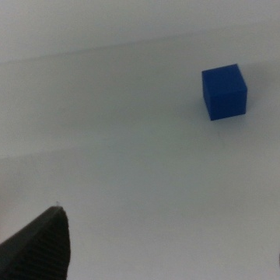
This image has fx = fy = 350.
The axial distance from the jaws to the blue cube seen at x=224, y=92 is 36 centimeters.
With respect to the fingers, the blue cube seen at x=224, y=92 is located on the right.
